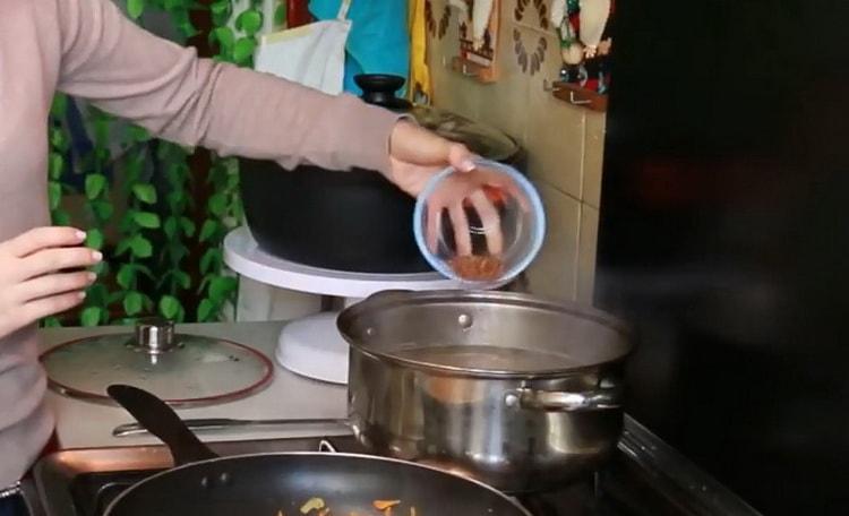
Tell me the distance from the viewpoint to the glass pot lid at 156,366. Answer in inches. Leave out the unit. 88.0
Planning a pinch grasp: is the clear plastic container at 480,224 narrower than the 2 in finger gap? no
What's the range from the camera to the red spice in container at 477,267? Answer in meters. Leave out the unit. 2.029
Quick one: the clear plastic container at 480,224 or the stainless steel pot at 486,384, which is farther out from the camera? clear plastic container
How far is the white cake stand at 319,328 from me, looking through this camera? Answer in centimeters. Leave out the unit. 228.6
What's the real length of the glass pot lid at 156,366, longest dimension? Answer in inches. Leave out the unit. 9.4
